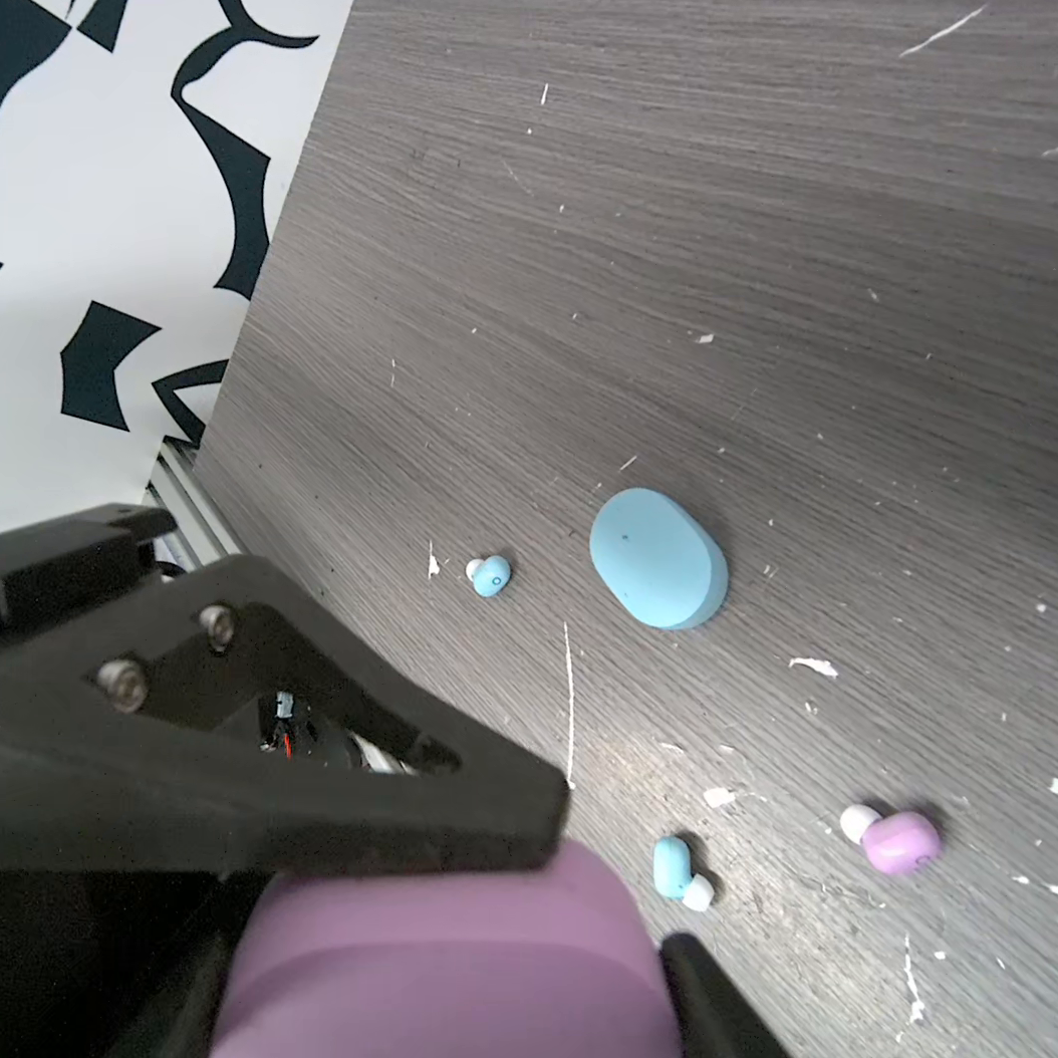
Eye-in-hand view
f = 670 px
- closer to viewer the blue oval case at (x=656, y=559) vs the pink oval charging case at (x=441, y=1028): pink oval charging case
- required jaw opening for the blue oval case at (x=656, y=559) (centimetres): 4.3
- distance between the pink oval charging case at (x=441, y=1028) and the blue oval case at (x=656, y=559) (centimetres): 21.7
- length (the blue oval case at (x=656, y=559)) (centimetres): 6.3
